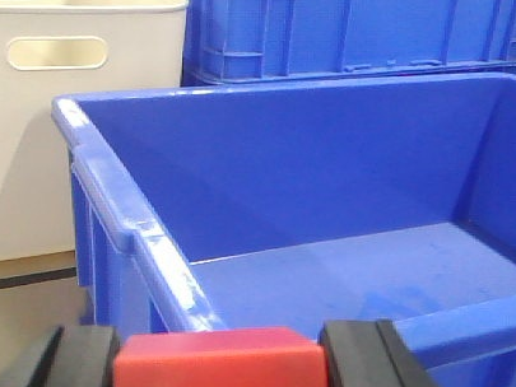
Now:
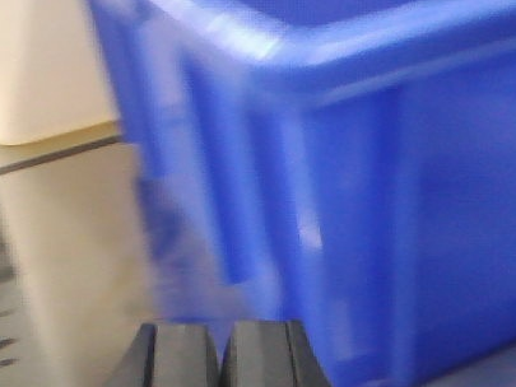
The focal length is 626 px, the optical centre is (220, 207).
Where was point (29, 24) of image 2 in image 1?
[11, 167]
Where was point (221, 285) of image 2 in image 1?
out of view
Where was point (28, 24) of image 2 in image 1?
[10, 167]
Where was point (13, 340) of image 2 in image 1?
out of view
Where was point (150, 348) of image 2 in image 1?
on the gripper
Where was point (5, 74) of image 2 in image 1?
out of view
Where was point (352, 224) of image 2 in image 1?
out of view
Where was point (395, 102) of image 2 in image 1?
out of view
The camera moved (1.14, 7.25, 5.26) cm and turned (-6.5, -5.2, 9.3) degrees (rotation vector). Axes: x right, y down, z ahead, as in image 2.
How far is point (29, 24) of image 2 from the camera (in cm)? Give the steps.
In image 1: (11, 167)
Lens distortion: small
With the camera's turn undone = (11, 167) rotated by (6.5, 5.2, -9.3) degrees = (61, 127)
Disparity in y = 127 - 24 = 103 px
Pixels from centre = 127 - 207 = -80 px
Depth = (focal length * move down - pixels from centre * move ahead) / disparity = (626 * 7.25 - (-80) * 5.26) / 103 = (4538.5 - (-420.8)) / 103 = 4959.3 / 103 = 48.1 cm
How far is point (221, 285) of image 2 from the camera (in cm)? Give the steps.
In image 1: out of view, so can't triangulate
Depth ~ 35.8 cm
